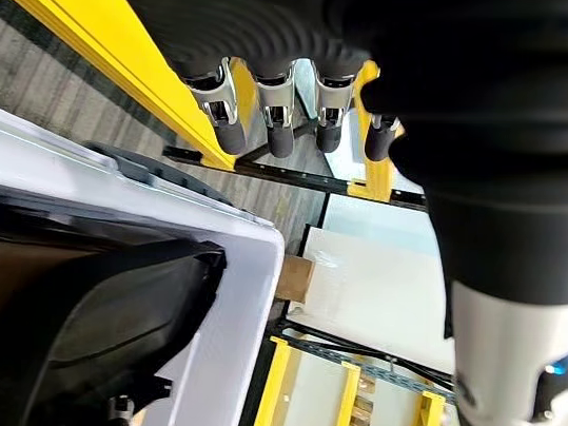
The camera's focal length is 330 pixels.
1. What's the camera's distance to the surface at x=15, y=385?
15.2 cm
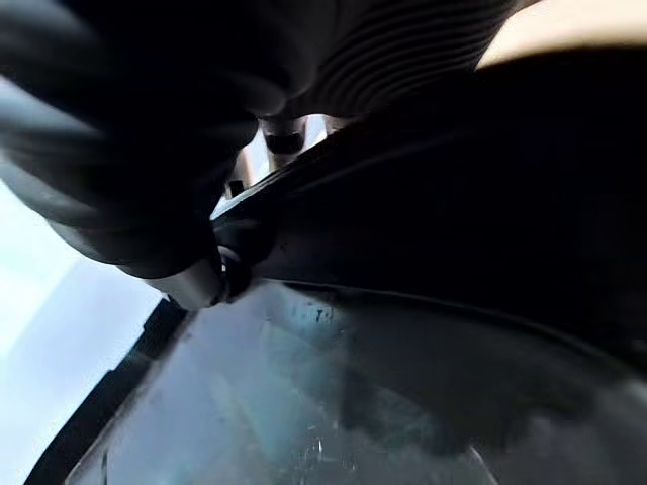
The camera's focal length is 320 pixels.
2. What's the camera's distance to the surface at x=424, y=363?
8.3 cm
